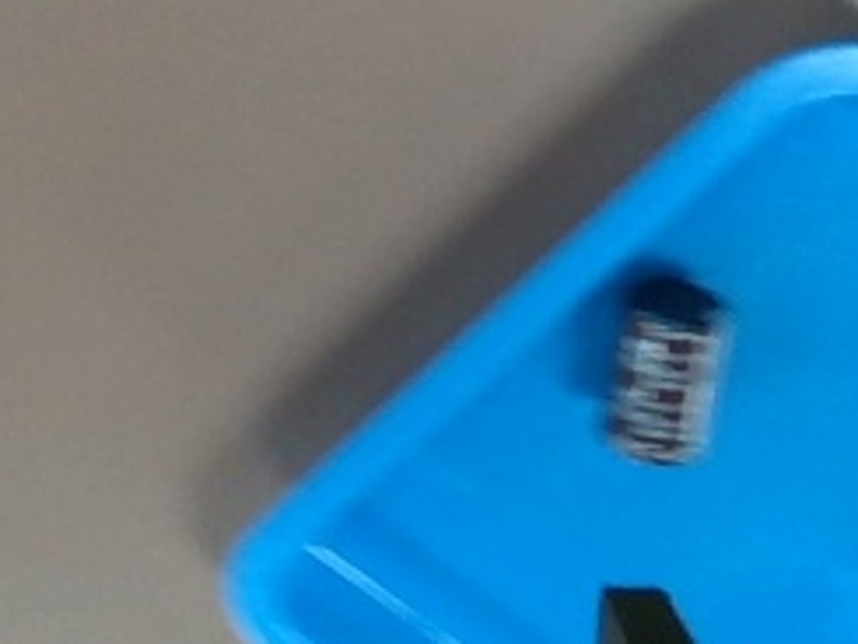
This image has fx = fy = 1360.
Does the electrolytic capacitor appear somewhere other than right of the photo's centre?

No.

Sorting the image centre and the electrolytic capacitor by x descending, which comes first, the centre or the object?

The object.

